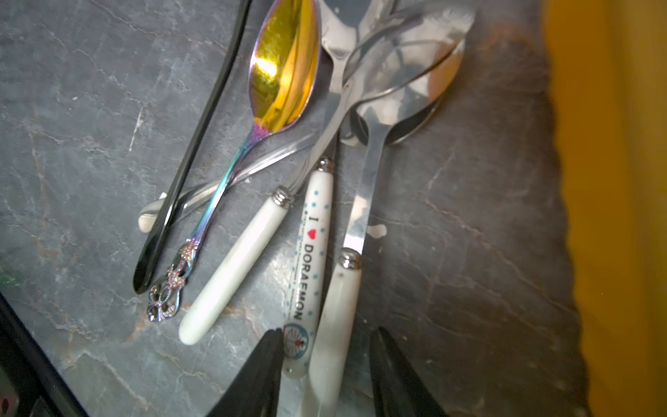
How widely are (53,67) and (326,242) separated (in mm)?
222

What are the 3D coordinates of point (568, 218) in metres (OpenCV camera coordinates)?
(0.084, 0.003, 0.081)

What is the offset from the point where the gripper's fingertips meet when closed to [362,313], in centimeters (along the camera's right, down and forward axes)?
(1.5, -0.8, 0.4)

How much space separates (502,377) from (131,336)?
0.185m

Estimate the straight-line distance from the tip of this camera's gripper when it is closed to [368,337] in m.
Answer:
0.017

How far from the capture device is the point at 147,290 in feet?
0.437

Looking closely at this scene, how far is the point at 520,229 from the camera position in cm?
8.4

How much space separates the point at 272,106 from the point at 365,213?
58mm

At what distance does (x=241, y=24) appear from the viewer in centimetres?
11.7

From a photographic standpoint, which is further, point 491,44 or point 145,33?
point 145,33

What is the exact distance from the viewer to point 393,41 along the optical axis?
0.309 ft

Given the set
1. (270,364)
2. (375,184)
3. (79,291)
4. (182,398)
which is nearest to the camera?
(270,364)

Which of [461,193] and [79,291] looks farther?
[79,291]

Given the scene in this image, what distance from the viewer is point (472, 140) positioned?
0.089 m

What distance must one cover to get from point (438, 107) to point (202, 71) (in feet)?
0.392

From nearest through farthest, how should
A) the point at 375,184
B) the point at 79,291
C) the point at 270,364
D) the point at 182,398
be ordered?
the point at 270,364 < the point at 375,184 < the point at 182,398 < the point at 79,291

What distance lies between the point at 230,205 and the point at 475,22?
128 millimetres

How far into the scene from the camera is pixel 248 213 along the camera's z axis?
4.54 inches

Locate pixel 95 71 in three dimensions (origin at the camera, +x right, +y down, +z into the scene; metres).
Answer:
(-0.146, -0.080, 0.147)

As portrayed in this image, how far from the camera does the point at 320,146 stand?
0.102 meters

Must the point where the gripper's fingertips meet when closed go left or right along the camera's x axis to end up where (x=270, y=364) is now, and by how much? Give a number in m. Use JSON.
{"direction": "left", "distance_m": 0.019}

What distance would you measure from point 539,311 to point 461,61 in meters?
0.090

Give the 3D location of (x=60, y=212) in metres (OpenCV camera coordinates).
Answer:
(-0.177, 0.003, 0.155)

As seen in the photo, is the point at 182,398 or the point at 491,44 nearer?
the point at 491,44

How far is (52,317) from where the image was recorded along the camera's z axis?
15.6 centimetres

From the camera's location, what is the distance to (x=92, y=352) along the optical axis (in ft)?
0.474

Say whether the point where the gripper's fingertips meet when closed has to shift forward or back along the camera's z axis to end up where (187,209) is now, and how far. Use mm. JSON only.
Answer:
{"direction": "forward", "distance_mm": 30}
